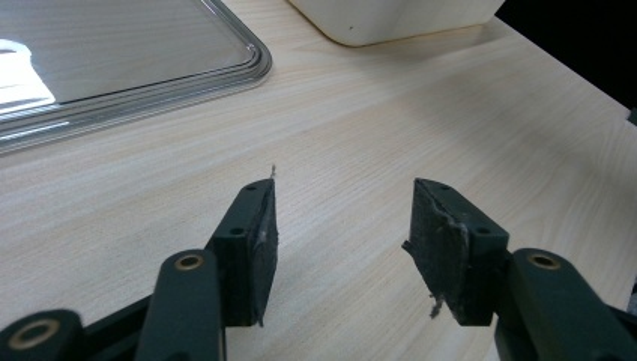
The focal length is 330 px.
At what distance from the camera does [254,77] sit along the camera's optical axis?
0.664 feet

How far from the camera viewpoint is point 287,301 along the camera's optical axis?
0.129 m

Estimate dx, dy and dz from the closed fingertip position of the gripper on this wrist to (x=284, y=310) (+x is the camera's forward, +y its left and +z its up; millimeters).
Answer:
(13, 23, -43)

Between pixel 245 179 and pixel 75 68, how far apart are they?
0.342 feet

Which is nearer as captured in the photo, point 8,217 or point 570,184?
point 8,217

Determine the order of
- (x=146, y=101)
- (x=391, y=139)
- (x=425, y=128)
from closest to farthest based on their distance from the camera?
(x=146, y=101), (x=391, y=139), (x=425, y=128)

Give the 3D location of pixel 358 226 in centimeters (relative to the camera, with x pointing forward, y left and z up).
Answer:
(16.3, -2.0, -2.3)

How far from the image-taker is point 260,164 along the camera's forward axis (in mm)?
166

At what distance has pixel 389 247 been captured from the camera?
0.161 m

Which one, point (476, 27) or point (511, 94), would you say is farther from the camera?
point (476, 27)

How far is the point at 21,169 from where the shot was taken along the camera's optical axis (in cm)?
12.6

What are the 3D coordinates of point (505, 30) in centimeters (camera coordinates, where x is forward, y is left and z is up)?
(44.3, -25.6, 20.5)

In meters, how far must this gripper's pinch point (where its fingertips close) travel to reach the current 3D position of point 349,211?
0.054

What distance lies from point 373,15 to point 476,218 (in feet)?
0.692

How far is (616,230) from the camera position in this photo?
23.2 cm

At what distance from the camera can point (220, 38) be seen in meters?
0.217

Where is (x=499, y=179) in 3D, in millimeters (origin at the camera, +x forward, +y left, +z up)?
(226, -126, 1)

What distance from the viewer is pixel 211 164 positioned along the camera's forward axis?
0.512ft

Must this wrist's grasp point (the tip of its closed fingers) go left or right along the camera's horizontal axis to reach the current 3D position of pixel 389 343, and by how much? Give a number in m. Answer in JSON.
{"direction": "right", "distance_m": 0.019}

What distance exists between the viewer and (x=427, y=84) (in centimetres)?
27.5

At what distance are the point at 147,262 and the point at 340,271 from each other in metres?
0.077

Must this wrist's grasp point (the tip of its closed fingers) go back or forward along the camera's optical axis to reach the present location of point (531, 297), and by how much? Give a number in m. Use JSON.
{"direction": "back", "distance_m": 0.056}

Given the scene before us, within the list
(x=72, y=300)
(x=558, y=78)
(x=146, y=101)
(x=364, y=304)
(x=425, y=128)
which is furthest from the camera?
(x=558, y=78)

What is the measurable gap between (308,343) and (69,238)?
0.096 m

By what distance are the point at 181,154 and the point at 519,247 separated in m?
0.194

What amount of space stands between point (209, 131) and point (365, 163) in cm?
8.9

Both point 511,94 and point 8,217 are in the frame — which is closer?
point 8,217
